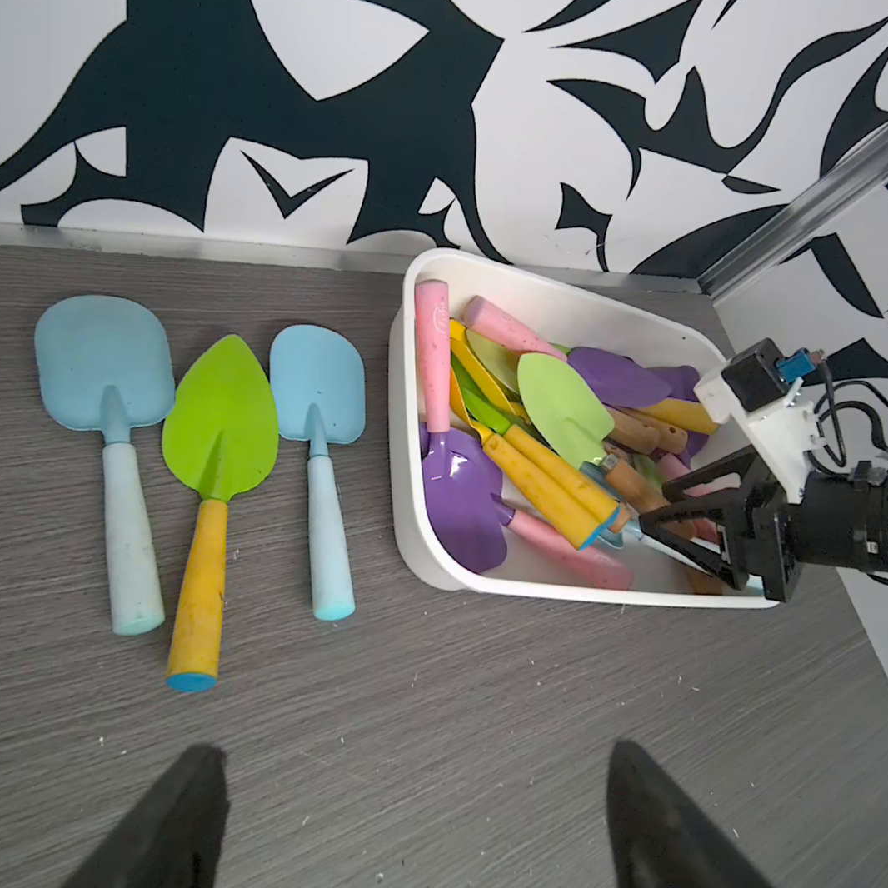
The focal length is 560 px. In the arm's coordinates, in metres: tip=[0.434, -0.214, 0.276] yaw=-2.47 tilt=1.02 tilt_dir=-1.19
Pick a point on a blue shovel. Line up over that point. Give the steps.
Blue shovel: at (101, 344)
Where the gripper would land: (203, 782)
Error right in the picture ≈ -0.101 m
Error up in the picture ≈ 0.228 m
Picture right, in the arm's axes = (cos(yaw), sin(yaw)) = (cos(-2.47), sin(-2.47)) = (-0.783, -0.622)
Picture up, in the arm's axes = (-sin(yaw), cos(yaw)) = (0.622, -0.783)
Move = error right × picture right + error up × picture up = -0.101 × (-0.783, -0.622) + 0.228 × (0.622, -0.783) = (0.221, -0.116) m
New position = tip + move = (0.434, -0.214) + (0.221, -0.116) = (0.655, -0.330) m
Length of the move = √(0.221² + (-0.116)²) = 0.250 m
Lined up before moving (within 0.02 m)? 0.250 ≥ 0.02, so no
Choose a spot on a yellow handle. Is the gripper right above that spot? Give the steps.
Yellow handle: at (196, 639)
Where the gripper would land: (203, 782)
Error right in the picture ≈ -0.018 m
Error up in the picture ≈ 0.062 m
Picture right, in the arm's axes = (cos(yaw), sin(yaw)) = (cos(-2.47), sin(-2.47)) = (-0.783, -0.622)
Picture up, in the arm's axes = (-sin(yaw), cos(yaw)) = (0.622, -0.783)
Move = error right × picture right + error up × picture up = -0.018 × (-0.783, -0.622) + 0.062 × (0.622, -0.783) = (0.053, -0.037) m
New position = tip + move = (0.434, -0.214) + (0.053, -0.037) = (0.487, -0.251) m
Length of the move = √(0.053² + (-0.037)²) = 0.065 m
Lined up (within 0.02 m)? 0.065 ≥ 0.02, so no
